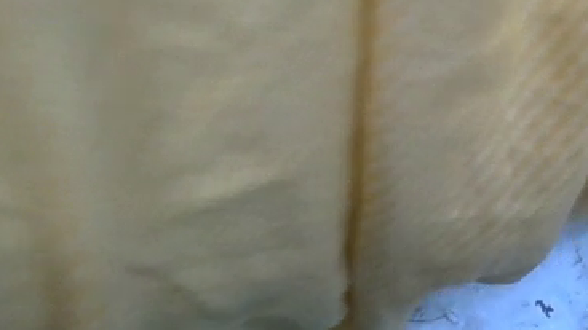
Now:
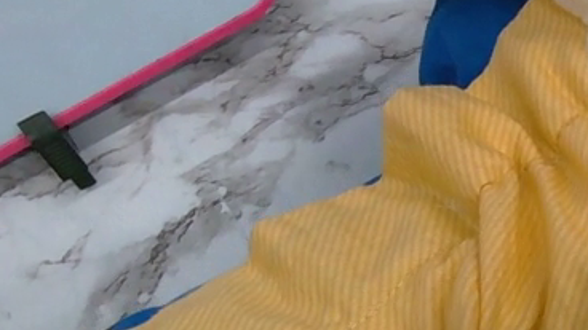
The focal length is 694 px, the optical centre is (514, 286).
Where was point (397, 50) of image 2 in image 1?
out of view
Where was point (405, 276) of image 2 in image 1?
out of view
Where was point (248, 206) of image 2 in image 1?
out of view
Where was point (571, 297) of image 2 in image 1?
out of view
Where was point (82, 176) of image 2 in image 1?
out of view
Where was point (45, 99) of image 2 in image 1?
out of view
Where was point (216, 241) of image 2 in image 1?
out of view
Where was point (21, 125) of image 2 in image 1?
out of view
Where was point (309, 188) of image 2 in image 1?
out of view
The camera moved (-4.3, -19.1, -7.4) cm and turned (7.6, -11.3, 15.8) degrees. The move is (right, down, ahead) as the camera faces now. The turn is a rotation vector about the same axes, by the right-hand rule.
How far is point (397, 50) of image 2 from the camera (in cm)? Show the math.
Same point in image 1: out of view, so can't triangulate
Depth ≈ 39.4 cm
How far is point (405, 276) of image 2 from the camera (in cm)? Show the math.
Same point in image 1: out of view, so can't triangulate
Depth ≈ 17.2 cm
